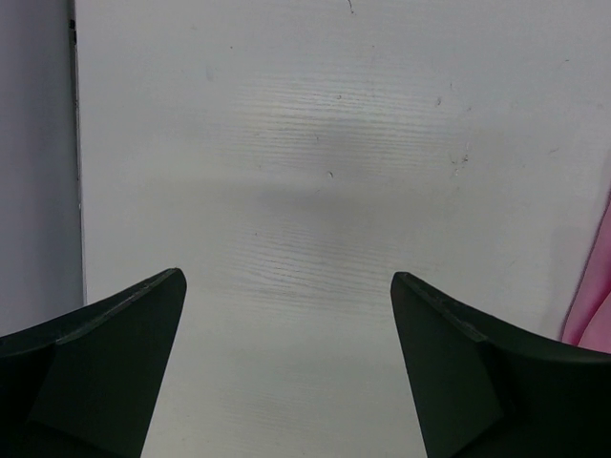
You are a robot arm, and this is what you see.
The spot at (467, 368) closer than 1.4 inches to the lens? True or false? False.
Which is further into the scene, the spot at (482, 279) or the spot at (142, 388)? Given the spot at (482, 279) and the spot at (142, 388), the farther one from the lens is the spot at (482, 279).
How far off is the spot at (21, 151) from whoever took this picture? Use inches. The spot at (21, 151) appears at a camera distance of 11.2 inches.
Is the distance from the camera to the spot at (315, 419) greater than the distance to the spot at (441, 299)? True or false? True.
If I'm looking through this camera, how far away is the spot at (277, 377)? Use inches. From where the picture was taken, the spot at (277, 377) is about 12.5 inches away.
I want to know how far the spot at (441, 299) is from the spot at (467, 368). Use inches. A straight line from the spot at (441, 299) to the spot at (467, 368) would be 1.1 inches long.
